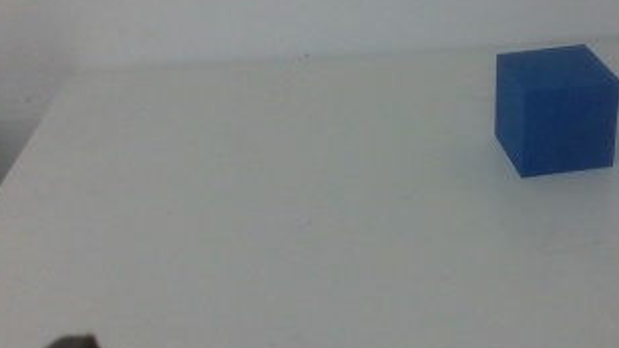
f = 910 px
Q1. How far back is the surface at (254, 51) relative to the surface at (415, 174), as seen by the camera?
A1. ~13.6 cm

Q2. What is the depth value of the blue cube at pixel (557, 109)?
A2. ~45.9 cm

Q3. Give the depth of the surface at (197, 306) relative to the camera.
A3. ~40.6 cm

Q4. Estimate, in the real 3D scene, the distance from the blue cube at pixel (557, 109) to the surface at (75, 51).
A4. ~33.6 cm

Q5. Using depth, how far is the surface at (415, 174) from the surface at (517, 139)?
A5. ~5.7 cm

